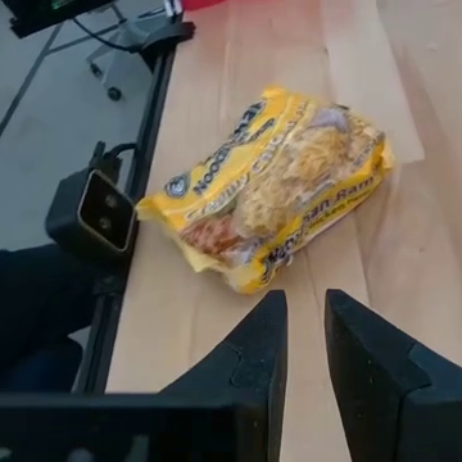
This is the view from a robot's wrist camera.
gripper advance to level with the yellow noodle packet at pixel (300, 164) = 0.122 metres
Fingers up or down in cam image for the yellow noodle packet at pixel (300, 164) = up
